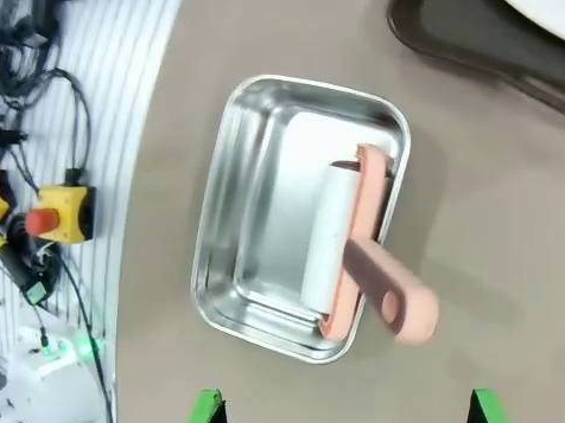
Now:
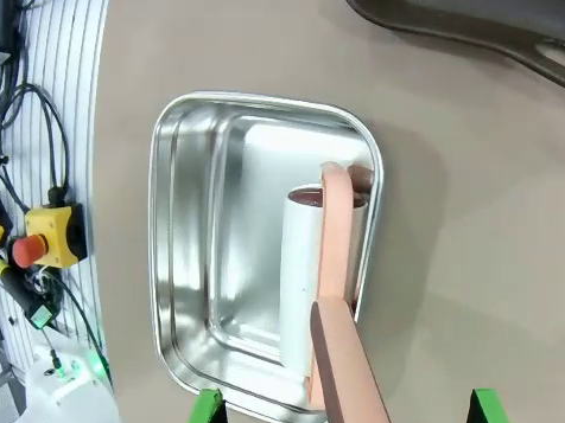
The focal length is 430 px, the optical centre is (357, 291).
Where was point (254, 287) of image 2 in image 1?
[277, 250]
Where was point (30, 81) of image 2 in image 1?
[62, 67]
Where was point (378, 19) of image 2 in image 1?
[411, 43]
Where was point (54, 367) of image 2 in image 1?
[40, 346]
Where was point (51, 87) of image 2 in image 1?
[83, 75]
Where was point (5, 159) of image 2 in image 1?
[24, 136]
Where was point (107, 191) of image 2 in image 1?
[152, 159]
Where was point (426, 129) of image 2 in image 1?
[435, 129]
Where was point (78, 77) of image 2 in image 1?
[112, 69]
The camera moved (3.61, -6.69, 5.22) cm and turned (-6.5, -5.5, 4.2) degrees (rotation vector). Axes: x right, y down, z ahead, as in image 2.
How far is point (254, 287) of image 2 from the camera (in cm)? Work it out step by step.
Match in image 1: (277, 250)
Lens distortion: small
Without the rotation = (277, 250) rotated by (6.5, 5.5, -4.2) degrees = (314, 205)
Disparity in y = 205 - 287 = -82 px
Pixels from centre = 205 - 291 = -86 px
Depth = (focal length · move down - pixels from centre · move ahead) / disparity = (430 · (-6.69) - (-86) · 5.22) / (-82) = (-2876.7 - (-448.92)) / (-82) = -2427.78 / (-82) = 29.6 cm
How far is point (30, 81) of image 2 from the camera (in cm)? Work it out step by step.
Match in image 1: (62, 67)
Lens distortion: too large to triangulate
Depth by eye ≈ 44.4 cm
